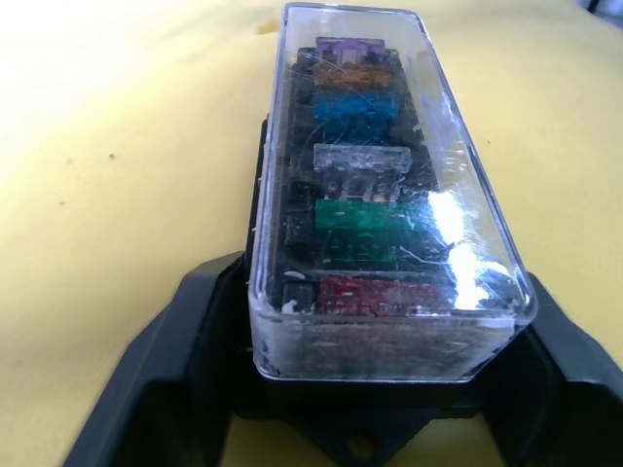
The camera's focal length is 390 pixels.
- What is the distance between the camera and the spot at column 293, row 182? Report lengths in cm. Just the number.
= 7.8
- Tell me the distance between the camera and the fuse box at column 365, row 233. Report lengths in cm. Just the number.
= 7.1
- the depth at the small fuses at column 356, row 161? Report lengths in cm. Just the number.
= 8.4
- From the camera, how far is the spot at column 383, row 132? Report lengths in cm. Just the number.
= 9.1
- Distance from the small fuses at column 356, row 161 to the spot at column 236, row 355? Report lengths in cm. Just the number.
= 4.7
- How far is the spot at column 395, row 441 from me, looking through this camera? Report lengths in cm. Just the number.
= 7.1
